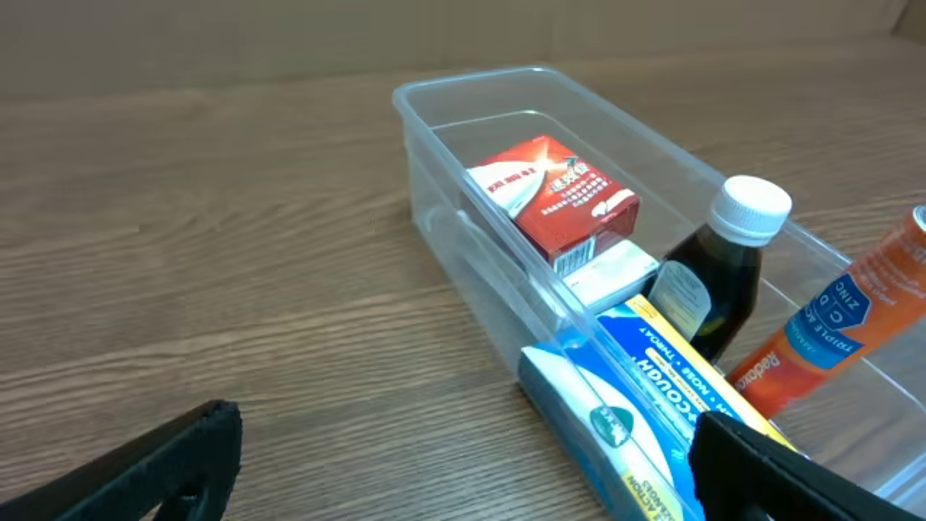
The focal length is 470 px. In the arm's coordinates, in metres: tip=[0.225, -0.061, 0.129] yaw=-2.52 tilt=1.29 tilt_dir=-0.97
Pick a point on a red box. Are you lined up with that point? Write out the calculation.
Red box: pixel (557, 196)
Where the gripper would land if it went straight down: below the image
Offset right in the image ~ 0.057 m
Offset up in the image ~ 0.182 m
Image right, in the arm's axes = (cos(yaw), sin(yaw)) = (cos(-2.52), sin(-2.52)) = (-0.813, -0.582)
Image up, in the arm's axes = (-sin(yaw), cos(yaw)) = (0.582, -0.813)
Move = offset right * image right + offset up * image up = 0.057 * (-0.813, -0.582) + 0.182 * (0.582, -0.813) = (0.060, -0.181) m
New position = tip + move = (0.225, -0.061) + (0.060, -0.181) = (0.285, -0.242) m
Length of the move = sqrt(0.060**2 + (-0.181)**2) = 0.191 m
Lined up (within 0.02 m)? 0.191 >= 0.02, so no
